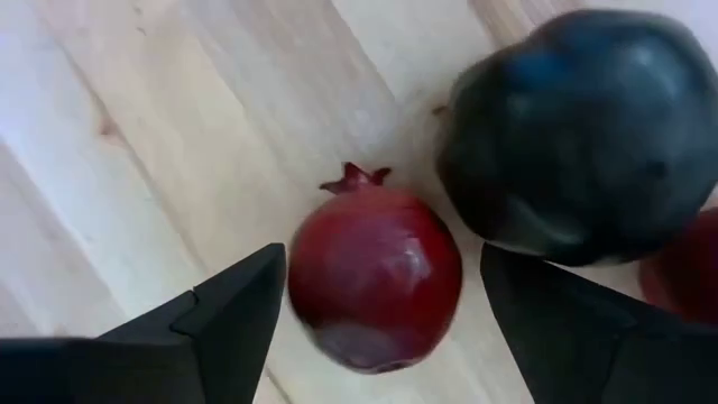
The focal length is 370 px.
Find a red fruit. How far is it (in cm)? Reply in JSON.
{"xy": [375, 281], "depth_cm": 8.7}
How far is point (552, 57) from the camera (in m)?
0.068
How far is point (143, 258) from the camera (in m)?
0.137
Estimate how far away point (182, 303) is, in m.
0.068
